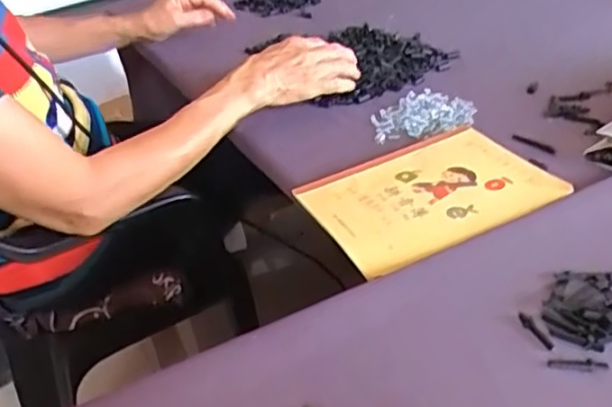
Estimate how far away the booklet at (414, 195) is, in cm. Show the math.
Endpoints: (292, 192), (573, 187)
Real span ~ 26.2 cm
Span in the image = sqrt((573 - 292)**2 + (192 - 187)**2) = 281 px
Focal length ~ 640 px
Depth = focal length * real span / span in the image = 640 * 26.2 / 281 = 59.7 cm
